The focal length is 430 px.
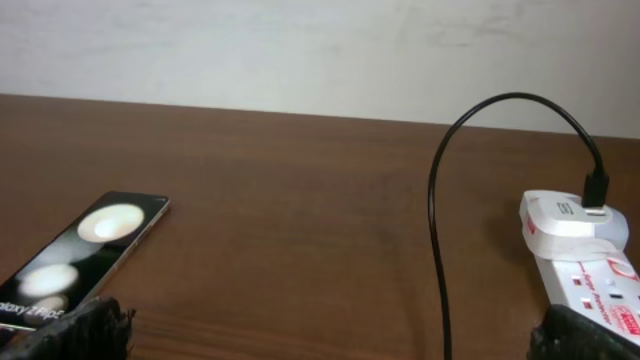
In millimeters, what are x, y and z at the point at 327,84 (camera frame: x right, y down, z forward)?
(11, -134, 606)

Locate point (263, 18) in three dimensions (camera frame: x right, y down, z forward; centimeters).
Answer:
(-7.6, -21.7, 57.5)

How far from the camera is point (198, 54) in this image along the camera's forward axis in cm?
61.6

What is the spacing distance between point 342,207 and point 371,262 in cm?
8.4

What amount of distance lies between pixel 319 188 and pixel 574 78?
367 mm

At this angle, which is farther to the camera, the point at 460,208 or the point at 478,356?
the point at 460,208

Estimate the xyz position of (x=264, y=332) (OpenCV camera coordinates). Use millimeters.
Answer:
(-38, 105, 305)

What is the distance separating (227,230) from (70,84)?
454mm

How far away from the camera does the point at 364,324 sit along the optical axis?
30.9cm

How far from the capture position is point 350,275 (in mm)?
352

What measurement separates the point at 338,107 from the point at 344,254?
0.980ft

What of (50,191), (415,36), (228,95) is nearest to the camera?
(50,191)

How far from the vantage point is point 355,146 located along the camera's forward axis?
54.8 centimetres

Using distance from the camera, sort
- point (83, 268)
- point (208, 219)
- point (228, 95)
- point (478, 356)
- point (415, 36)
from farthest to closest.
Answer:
point (228, 95) → point (415, 36) → point (208, 219) → point (83, 268) → point (478, 356)

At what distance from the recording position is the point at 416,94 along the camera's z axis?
23.27 inches

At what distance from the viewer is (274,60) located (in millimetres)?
603

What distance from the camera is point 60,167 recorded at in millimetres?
503

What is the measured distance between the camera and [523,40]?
0.53 m

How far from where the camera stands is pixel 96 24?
2.034 feet

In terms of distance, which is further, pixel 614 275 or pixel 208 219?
pixel 208 219

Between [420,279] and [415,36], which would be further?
[415,36]

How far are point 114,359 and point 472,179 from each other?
1.459 feet

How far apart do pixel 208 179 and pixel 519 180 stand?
1.134ft
